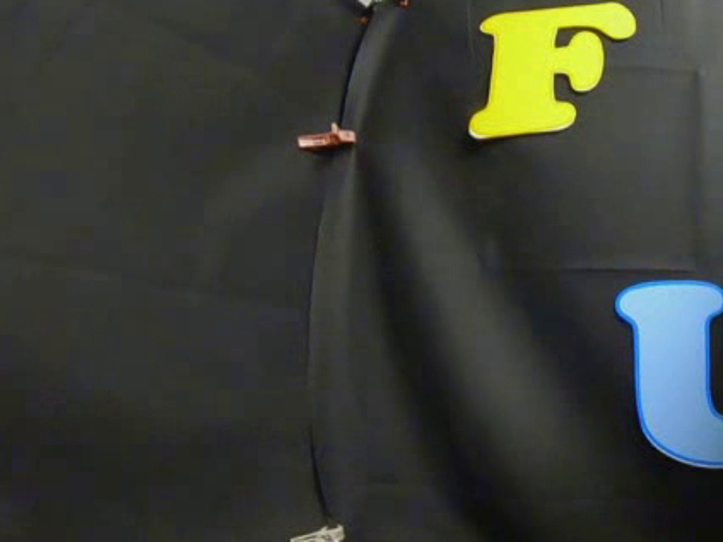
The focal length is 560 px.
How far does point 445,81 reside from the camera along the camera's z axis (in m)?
0.90

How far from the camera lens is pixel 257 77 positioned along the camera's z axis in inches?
32.07

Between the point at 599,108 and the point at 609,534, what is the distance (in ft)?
2.39

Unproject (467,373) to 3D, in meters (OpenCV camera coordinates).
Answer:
(0.154, 0.171, 0.781)

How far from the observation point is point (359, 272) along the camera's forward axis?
2.906 ft

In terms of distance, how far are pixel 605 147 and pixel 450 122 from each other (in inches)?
10.43

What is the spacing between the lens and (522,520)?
27.68 inches

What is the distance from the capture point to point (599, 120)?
0.75m

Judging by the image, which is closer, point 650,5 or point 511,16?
point 650,5

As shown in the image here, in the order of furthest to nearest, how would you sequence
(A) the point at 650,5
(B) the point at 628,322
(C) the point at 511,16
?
(C) the point at 511,16
(A) the point at 650,5
(B) the point at 628,322

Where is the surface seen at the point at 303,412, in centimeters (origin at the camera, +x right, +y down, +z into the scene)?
(-10.0, 23.2, 81.7)

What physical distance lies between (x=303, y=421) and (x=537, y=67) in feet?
2.36

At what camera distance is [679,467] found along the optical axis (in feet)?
1.93

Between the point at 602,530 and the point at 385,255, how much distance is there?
0.58m

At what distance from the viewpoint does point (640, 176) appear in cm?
69.5

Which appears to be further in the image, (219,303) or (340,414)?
(340,414)

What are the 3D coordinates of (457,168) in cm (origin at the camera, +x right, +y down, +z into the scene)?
(14.1, -18.2, 84.9)

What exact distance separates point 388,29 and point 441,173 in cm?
39.4

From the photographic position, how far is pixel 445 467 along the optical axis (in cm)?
77.9

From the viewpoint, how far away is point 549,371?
0.71 meters

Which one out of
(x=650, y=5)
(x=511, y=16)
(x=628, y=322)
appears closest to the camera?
(x=628, y=322)

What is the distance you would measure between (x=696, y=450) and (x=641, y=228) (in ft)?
1.19
